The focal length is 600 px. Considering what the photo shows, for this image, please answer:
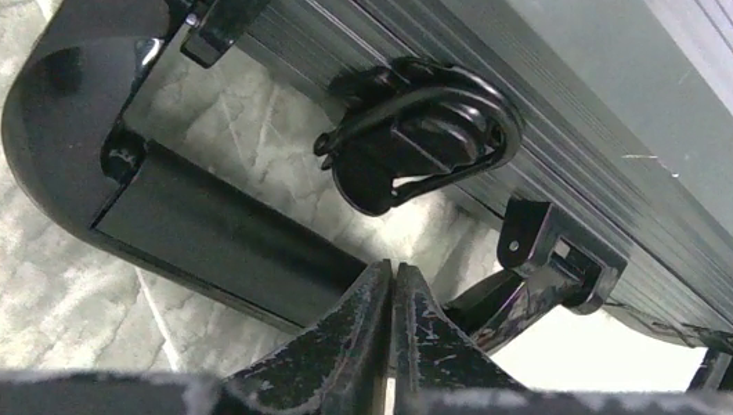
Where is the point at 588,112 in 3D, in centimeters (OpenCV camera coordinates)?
(4.1, -1.7, 10.6)

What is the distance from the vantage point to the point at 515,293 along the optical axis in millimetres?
161

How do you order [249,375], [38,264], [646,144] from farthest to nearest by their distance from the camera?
[38,264] > [646,144] > [249,375]

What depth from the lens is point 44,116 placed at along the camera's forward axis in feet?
0.380

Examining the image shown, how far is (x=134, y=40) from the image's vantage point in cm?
11.0

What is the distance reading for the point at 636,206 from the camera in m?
0.133

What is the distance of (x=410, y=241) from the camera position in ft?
0.621

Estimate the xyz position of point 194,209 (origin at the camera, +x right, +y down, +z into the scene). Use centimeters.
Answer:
(-3.7, 0.0, 13.4)

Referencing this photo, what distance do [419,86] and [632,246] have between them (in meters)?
0.079

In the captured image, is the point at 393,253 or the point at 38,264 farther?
the point at 393,253

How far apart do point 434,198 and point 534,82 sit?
0.303 feet

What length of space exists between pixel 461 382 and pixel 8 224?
10.8cm

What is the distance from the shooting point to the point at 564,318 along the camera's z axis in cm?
22.7

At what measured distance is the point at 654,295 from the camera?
183mm

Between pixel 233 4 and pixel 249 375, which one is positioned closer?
pixel 249 375

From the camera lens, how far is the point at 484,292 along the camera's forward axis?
16.8cm

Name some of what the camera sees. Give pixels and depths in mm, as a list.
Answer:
- closed latch [421,132]: 122 mm

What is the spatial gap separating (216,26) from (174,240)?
49 millimetres
